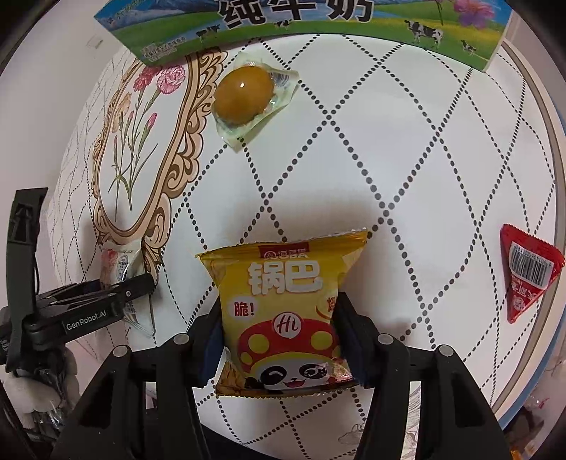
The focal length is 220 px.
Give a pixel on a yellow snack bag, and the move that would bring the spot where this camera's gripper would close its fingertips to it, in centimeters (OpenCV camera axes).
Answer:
[286,314], offset (0.1, -0.7, -4.8)

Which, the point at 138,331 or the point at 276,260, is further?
the point at 138,331

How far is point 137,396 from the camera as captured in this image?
47 mm

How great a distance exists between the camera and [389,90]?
0.330ft

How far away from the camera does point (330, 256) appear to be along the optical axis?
0.09 metres

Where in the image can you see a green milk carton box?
[318, 28]

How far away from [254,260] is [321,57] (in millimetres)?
143

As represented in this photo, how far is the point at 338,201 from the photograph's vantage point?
0.11 meters

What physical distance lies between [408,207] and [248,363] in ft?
0.35

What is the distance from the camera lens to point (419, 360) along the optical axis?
6.0 cm

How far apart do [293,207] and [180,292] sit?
0.10m

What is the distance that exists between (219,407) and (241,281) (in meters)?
0.14

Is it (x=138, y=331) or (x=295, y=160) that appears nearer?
(x=295, y=160)

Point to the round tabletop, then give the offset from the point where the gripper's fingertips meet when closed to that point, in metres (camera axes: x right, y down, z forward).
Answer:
(406, 149), offset (0.069, -0.087, -0.029)

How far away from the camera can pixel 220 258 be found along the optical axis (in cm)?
9.2

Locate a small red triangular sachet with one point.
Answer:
(529, 276)

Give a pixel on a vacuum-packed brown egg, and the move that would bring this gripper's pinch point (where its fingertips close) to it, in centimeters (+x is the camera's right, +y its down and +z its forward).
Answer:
(245, 95), offset (-2.4, -12.9, -1.1)

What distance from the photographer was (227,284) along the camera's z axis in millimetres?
87

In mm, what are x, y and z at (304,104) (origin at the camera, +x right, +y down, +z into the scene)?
(15, -84, 117)

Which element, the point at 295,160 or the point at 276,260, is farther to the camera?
the point at 295,160

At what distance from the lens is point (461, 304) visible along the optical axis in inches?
3.51

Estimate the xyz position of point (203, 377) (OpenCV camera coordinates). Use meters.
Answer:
(-0.026, 0.047, 0.060)
